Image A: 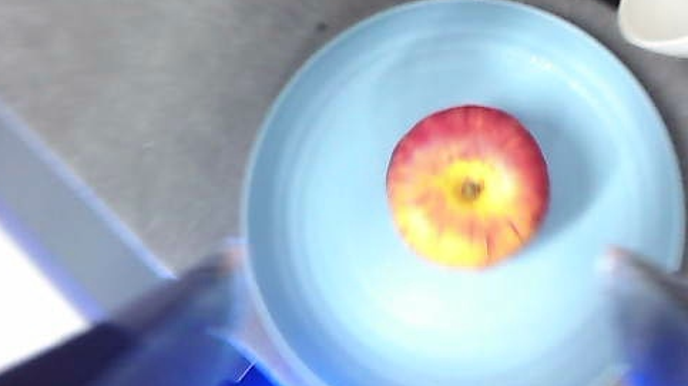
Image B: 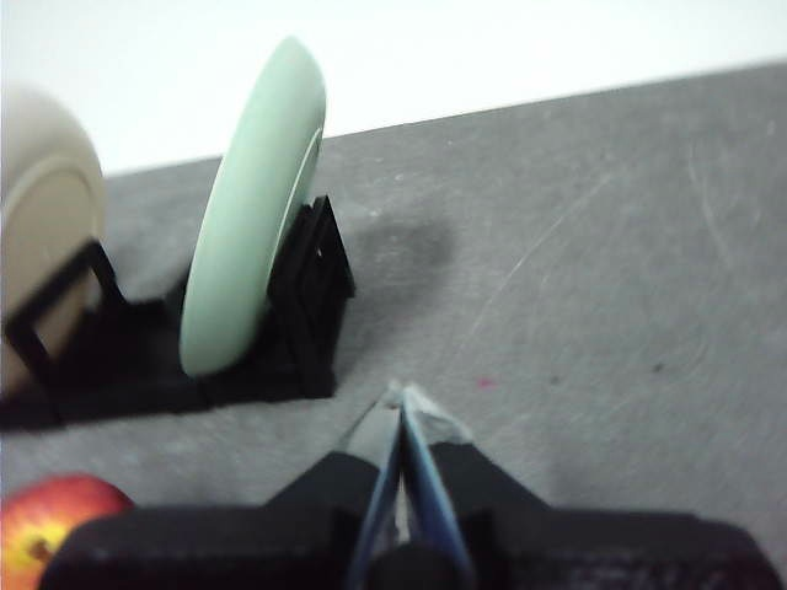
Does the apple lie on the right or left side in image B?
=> left
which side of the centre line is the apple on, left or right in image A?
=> right
